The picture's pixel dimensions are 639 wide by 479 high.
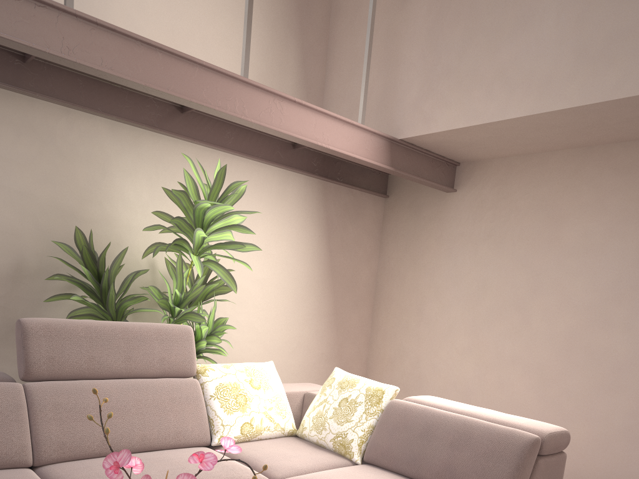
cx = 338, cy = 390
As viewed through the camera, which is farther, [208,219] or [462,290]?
[462,290]

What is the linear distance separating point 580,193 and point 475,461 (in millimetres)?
2204

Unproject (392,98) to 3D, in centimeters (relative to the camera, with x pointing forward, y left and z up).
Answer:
(379, -36, 196)

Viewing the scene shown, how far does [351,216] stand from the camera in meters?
4.56

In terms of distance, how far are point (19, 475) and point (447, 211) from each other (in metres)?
3.44

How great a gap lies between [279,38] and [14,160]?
206cm

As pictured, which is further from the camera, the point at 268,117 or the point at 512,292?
the point at 512,292

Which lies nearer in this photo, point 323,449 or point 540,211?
point 323,449

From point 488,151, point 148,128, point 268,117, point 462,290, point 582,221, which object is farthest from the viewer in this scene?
point 462,290

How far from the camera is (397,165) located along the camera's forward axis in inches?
151

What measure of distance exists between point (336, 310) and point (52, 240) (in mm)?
2185

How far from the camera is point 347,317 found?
4741 millimetres

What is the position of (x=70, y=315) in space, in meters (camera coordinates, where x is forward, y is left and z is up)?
(3.14, 1.49, 0.42)

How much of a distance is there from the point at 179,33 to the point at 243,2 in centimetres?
56

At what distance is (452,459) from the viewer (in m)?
2.39

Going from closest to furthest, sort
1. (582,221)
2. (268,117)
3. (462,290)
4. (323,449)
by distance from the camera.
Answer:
(323,449), (268,117), (582,221), (462,290)

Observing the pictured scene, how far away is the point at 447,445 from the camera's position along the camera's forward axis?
8.00 feet

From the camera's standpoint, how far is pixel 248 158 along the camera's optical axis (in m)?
3.84

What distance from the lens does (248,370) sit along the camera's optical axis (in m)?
2.97

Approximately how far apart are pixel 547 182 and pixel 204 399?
2.65 m

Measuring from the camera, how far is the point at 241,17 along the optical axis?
12.3 feet

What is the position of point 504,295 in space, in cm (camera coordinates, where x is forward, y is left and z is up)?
(399, -117, 67)

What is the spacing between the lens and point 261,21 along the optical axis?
3841 millimetres
